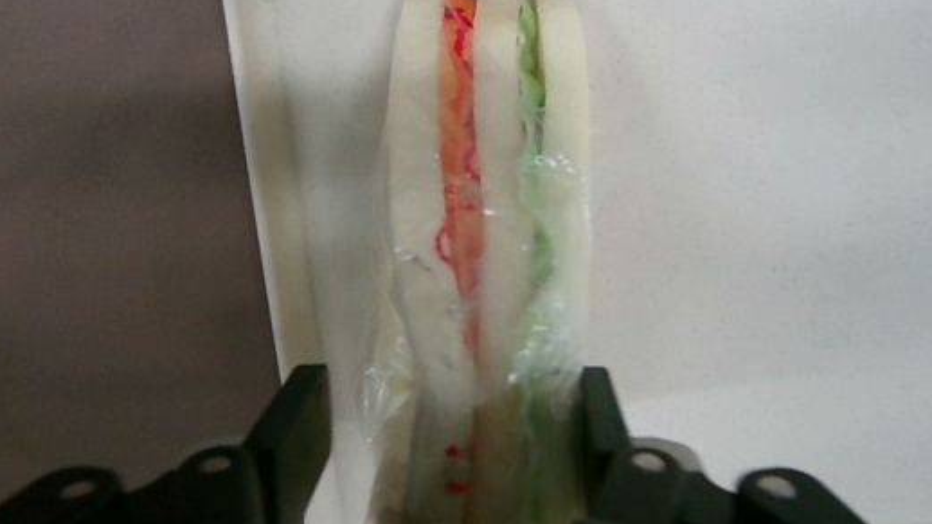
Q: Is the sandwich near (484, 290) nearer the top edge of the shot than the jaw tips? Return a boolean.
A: true
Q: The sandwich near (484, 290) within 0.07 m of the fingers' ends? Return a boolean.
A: true
